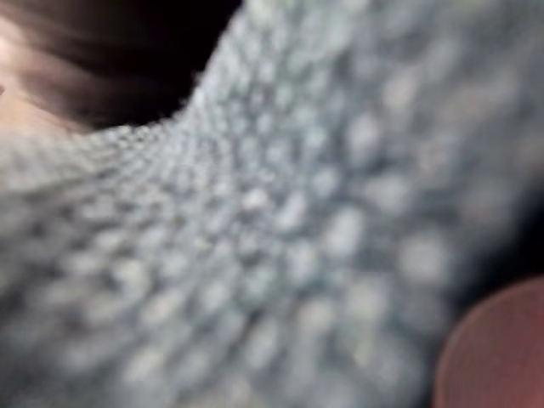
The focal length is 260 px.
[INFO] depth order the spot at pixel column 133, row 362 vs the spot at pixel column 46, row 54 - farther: the spot at pixel column 46, row 54
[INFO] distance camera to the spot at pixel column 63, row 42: 13 cm
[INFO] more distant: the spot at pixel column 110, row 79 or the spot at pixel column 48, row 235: the spot at pixel column 110, row 79
